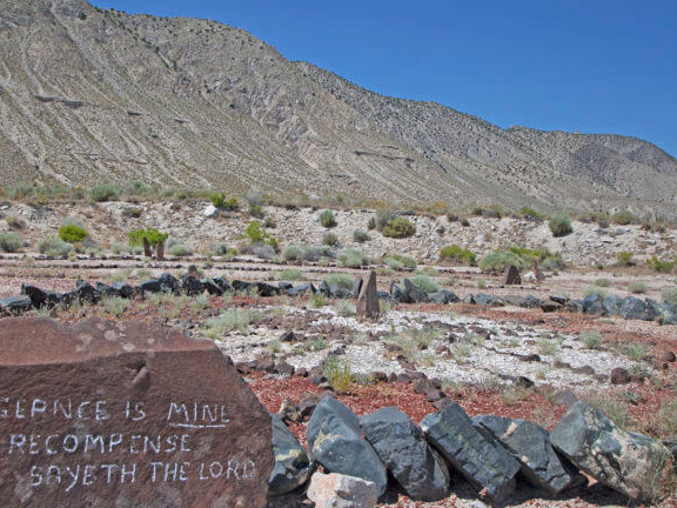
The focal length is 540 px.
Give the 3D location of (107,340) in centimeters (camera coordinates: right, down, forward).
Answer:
(-141, 53, 325)

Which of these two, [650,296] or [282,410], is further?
[650,296]

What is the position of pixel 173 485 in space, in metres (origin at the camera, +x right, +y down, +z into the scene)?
(-1.02, 1.42, 3.29)

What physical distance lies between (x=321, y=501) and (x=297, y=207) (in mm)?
33442

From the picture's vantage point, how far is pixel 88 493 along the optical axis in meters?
3.12

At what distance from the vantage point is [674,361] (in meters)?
8.75

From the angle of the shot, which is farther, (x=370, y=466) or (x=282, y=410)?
(x=282, y=410)

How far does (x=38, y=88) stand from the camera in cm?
5735

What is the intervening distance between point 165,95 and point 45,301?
2530 inches

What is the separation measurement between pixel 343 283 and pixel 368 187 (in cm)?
4918

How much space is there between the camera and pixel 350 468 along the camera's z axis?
4187 millimetres

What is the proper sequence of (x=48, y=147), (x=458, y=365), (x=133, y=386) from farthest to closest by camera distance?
(x=48, y=147) → (x=458, y=365) → (x=133, y=386)

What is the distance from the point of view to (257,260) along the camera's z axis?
2539 centimetres

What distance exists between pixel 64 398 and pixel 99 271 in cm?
1681

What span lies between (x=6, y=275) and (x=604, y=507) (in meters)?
16.9

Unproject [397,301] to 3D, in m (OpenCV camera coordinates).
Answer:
(1.64, 1.33, 15.18)

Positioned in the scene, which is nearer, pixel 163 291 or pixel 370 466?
pixel 370 466

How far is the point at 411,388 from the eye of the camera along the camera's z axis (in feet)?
22.0

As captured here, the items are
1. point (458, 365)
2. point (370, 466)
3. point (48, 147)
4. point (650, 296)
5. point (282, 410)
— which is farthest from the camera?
point (48, 147)

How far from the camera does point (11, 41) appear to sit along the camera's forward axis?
63.4m

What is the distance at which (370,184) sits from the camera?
6584cm

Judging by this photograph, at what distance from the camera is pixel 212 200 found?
3543cm

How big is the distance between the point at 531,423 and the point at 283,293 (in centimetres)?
1057
